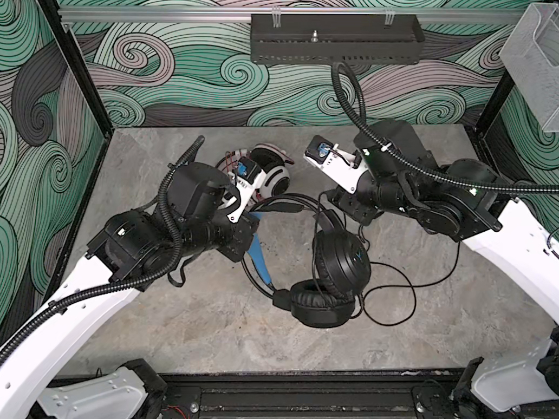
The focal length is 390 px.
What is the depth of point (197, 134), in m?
1.242
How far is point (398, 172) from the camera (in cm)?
47.0
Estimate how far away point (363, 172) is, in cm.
57.2
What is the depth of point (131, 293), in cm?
44.1
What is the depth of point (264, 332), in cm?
84.5
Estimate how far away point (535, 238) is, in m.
0.414
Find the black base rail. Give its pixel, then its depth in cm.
(414, 401), 75.2 cm
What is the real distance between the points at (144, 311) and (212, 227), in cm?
45.9
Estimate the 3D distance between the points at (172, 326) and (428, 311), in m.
0.567
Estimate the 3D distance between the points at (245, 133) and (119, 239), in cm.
82.3
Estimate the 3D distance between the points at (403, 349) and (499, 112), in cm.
78.7
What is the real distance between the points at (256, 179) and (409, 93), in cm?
78.4
